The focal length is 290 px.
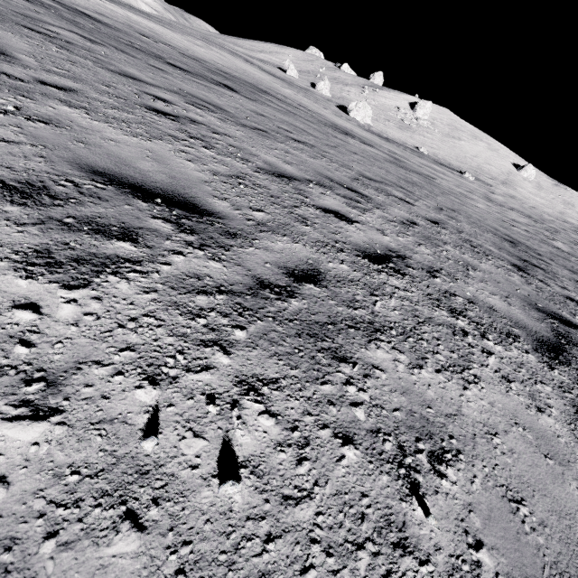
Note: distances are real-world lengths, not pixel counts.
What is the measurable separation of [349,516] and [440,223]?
278 inches

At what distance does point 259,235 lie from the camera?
2633 mm

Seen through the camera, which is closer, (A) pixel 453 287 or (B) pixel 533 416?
(B) pixel 533 416

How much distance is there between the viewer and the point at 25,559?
760mm

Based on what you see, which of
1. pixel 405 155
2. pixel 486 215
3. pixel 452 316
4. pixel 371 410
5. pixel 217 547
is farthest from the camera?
pixel 405 155

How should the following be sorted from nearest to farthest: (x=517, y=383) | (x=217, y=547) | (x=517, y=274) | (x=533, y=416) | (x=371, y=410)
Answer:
(x=217, y=547) < (x=371, y=410) < (x=533, y=416) < (x=517, y=383) < (x=517, y=274)

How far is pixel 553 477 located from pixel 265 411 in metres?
1.76

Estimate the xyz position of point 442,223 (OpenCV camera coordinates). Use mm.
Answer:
(3664, -1567, 6918)

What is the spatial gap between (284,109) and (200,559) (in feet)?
49.8

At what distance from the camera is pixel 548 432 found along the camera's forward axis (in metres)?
2.00

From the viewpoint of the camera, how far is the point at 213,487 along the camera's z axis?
3.34 feet

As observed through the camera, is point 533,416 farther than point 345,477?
Yes

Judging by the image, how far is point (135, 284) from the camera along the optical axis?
5.23 ft

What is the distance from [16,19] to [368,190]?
836 centimetres

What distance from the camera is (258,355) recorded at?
152cm

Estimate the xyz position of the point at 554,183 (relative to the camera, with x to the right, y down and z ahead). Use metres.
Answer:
(60.53, -24.03, 66.00)

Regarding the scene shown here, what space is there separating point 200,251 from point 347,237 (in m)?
2.02

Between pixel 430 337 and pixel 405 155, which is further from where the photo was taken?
pixel 405 155

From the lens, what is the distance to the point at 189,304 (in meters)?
1.61

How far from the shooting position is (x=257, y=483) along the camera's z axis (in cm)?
107

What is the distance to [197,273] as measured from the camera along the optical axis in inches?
73.0

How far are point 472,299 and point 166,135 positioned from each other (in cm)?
445

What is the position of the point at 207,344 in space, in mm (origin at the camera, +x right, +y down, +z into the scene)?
(-412, 280, 1456)
